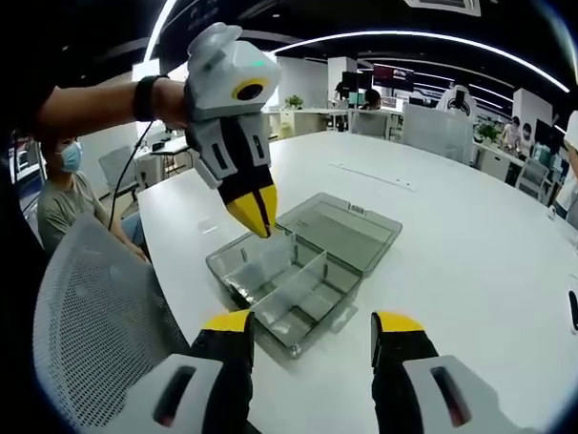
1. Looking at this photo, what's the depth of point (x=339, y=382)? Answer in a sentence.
From where the picture was taken, point (x=339, y=382) is about 14.0 centimetres away.
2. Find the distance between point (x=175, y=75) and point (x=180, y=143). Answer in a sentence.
The 3D distance between point (x=175, y=75) and point (x=180, y=143) comes to 391.6 centimetres.
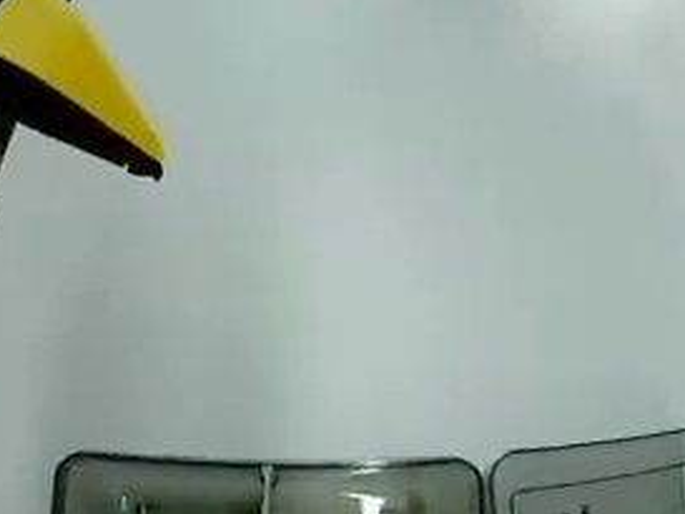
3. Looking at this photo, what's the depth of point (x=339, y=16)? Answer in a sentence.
From where the picture was taken, point (x=339, y=16) is about 30.4 centimetres away.
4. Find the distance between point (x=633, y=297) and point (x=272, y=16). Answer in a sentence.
The 3D distance between point (x=633, y=297) and point (x=272, y=16) comes to 25.2 centimetres.
